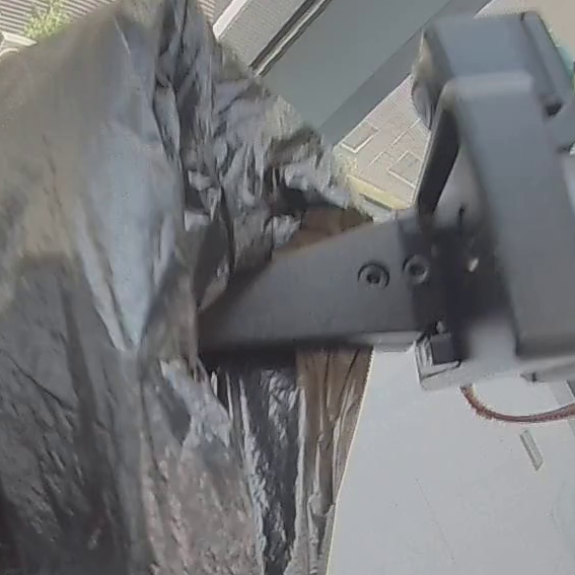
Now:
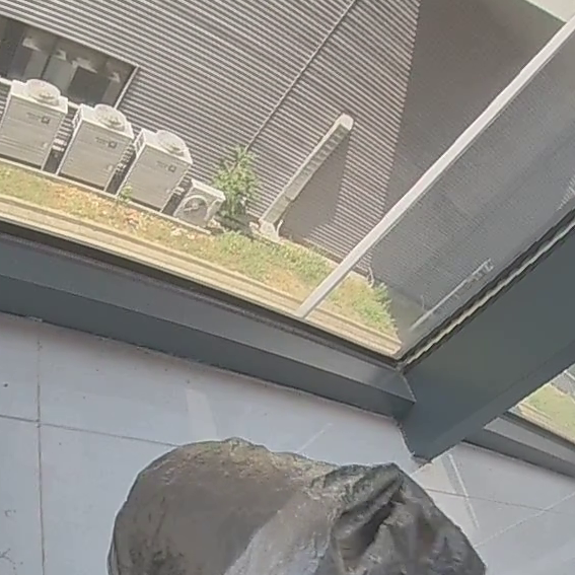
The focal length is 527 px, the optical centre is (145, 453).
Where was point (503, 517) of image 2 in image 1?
hidden
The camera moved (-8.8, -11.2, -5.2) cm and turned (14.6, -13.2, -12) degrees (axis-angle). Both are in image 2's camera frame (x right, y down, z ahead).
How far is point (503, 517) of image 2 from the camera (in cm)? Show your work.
Same point in image 1: hidden, so can't triangulate
Depth ≈ 92.8 cm
